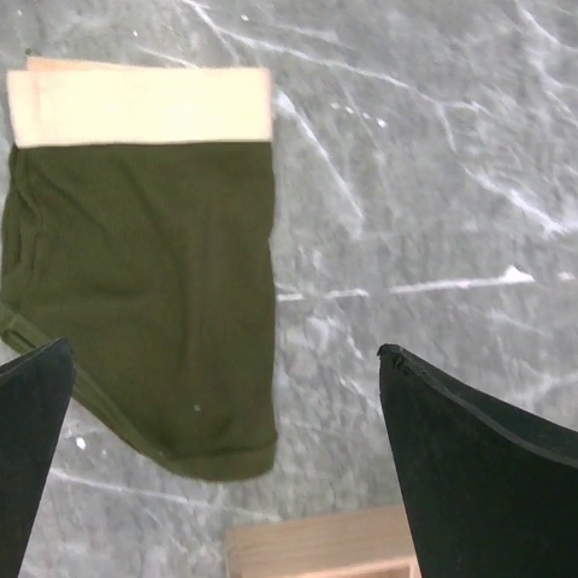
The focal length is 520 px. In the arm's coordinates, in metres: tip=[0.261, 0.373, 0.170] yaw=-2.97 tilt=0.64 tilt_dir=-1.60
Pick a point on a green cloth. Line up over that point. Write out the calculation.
Green cloth: at (137, 222)
Spot straight below the gripper: (196, 258)
Offset right in the picture ≈ -0.030 m
Offset up in the picture ≈ 0.019 m
Picture right, in the arm's axes = (cos(yaw), sin(yaw)) = (cos(-2.97), sin(-2.97)) = (-0.985, -0.171)
Picture up, in the arm's axes = (-sin(yaw), cos(yaw)) = (0.171, -0.985)
Move = offset right × picture right + offset up × picture up = -0.030 × (-0.985, -0.171) + 0.019 × (0.171, -0.985) = (0.033, -0.014) m
New position = tip + move = (0.261, 0.373) + (0.033, -0.014) = (0.294, 0.359) m
Distance to move = √(0.033² + (-0.014)²) = 0.036 m
Already lined up (within 0.02 m)? 0.036 ≥ 0.02, so no
